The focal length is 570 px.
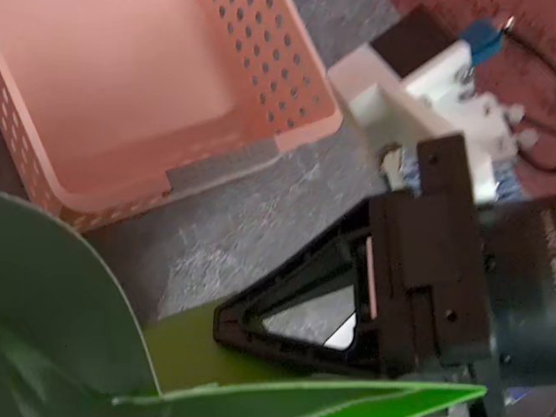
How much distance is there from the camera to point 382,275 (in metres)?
0.18

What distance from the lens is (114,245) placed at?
14.72 inches

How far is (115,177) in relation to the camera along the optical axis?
0.39 metres

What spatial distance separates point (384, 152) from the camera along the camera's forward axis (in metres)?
0.26

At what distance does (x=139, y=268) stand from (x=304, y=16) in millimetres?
283

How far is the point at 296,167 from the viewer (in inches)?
18.83

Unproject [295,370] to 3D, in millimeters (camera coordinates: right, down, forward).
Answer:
(5, 55, 203)

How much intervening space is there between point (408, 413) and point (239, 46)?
0.38m

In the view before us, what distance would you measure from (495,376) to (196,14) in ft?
1.27

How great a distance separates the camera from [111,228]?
37.7 cm

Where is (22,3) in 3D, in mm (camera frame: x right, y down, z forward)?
(-187, -138, 400)

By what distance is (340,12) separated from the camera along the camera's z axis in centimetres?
56.9

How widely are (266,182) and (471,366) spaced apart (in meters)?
0.31

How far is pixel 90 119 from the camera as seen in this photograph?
0.40 m

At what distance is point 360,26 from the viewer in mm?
575

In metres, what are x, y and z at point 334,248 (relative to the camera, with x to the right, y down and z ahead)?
(0.018, 0.015, 0.213)
